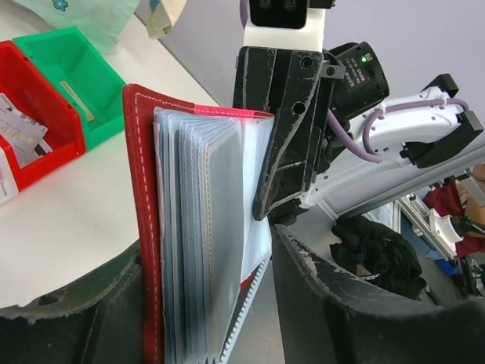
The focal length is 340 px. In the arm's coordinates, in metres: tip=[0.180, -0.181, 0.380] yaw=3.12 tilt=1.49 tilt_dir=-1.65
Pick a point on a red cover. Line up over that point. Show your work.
Red cover: pixel (142, 100)
Spot straight below the gripper: (37, 345)
Error right in the picture ≈ -0.054 m (measured in the arm's xy plane; from this camera angle, the point appears right of the landing spot)
Error up in the picture ≈ 0.015 m
Picture right, in the arm's axes = (cos(yaw), sin(yaw)) = (cos(3.12), sin(3.12)) = (-1.000, 0.022)
Picture up, in the arm's axes = (-sin(yaw), cos(yaw)) = (-0.022, -1.000)
Move = error right × picture right + error up × picture up = -0.054 × (-1.000, 0.022) + 0.015 × (-0.022, -1.000) = (0.054, -0.016) m
Goal = tip + move = (0.180, -0.181) + (0.054, -0.016) = (0.234, -0.197) m
Distance to move = √(0.054² + (-0.016)²) = 0.056 m
Lined up before moving (within 0.02 m)? 0.056 ≥ 0.02, so no
